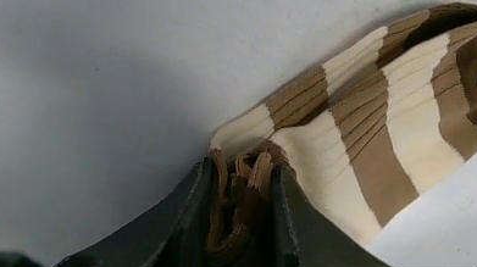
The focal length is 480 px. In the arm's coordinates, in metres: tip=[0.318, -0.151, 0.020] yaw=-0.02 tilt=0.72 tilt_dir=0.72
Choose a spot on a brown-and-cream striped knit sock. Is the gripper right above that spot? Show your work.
Brown-and-cream striped knit sock: at (378, 122)
Where the gripper would land: (229, 161)
Error right in the image ~ 0.060 m
Error up in the image ~ 0.002 m
Image right, in the arm's axes = (cos(yaw), sin(yaw)) = (cos(-0.02), sin(-0.02)) = (1.000, -0.020)
Image up, in the arm's axes = (-sin(yaw), cos(yaw)) = (0.020, 1.000)
Move = error right * image right + error up * image up = 0.060 * (1.000, -0.020) + 0.002 * (0.020, 1.000) = (0.060, 0.001) m
New position = tip + move = (0.318, -0.151) + (0.060, 0.001) = (0.378, -0.150) m
Length of the move = sqrt(0.060**2 + 0.001**2) = 0.060 m
Lined up (within 0.02 m)? 0.060 >= 0.02, so no
